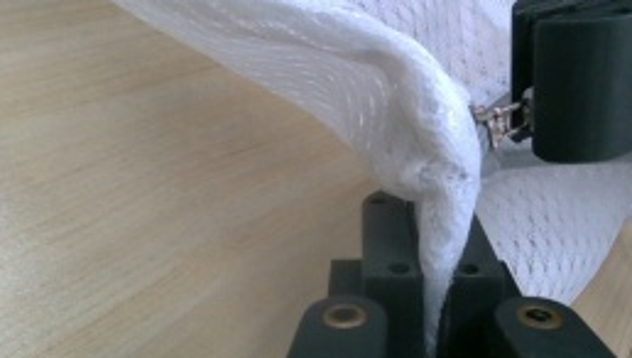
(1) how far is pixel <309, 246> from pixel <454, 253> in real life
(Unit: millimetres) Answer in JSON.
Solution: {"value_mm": 71}
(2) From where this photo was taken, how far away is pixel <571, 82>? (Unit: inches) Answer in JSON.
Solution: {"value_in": 3.2}
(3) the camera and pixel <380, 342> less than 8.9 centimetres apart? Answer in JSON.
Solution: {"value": true}
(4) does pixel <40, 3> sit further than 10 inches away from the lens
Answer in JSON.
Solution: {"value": false}
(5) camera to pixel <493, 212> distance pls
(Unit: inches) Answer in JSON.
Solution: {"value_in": 6.5}
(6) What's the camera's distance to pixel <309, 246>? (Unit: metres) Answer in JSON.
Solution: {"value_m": 0.147}
